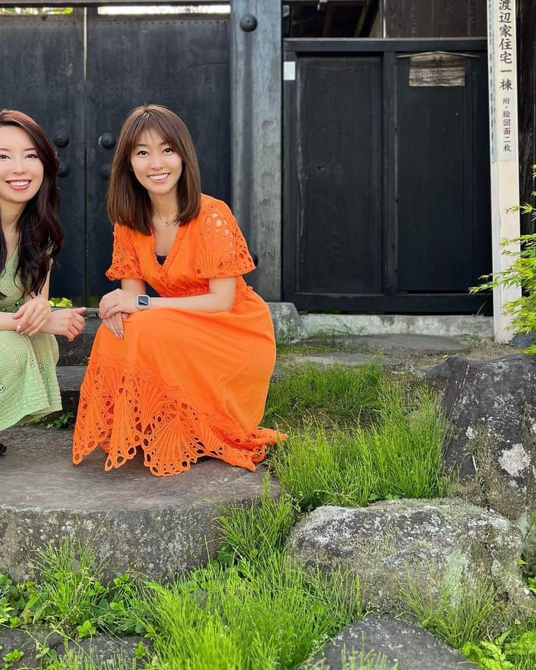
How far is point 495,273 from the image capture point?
11.7 feet

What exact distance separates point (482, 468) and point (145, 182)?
5.31 feet

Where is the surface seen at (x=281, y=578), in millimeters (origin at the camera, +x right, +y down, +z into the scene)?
(39, 736, 2482)

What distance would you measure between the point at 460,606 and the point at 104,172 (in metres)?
4.45

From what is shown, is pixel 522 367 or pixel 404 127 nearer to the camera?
pixel 522 367

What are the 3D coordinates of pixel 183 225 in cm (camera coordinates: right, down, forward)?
(-33, -43, 318)

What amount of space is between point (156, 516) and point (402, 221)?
408 cm

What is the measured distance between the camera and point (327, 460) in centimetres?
300

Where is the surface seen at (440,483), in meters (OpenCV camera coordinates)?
(0.61, 0.53, 2.95)

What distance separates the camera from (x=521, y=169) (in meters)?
6.40

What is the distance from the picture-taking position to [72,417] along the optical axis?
3.89 meters

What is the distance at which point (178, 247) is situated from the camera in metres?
3.18

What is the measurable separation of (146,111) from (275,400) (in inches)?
62.3

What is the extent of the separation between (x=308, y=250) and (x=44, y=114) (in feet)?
7.34

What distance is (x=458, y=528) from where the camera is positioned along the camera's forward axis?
251cm

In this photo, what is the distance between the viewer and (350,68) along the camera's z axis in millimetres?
6062

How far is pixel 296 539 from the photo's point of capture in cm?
261

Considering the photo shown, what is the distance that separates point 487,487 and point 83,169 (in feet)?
13.7

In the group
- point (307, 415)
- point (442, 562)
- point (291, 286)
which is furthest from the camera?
point (291, 286)

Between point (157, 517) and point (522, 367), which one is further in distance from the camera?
point (522, 367)

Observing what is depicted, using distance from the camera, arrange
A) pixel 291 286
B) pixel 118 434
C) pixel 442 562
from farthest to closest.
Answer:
1. pixel 291 286
2. pixel 118 434
3. pixel 442 562

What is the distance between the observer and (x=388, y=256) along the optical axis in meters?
6.11

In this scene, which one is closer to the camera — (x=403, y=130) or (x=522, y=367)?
(x=522, y=367)
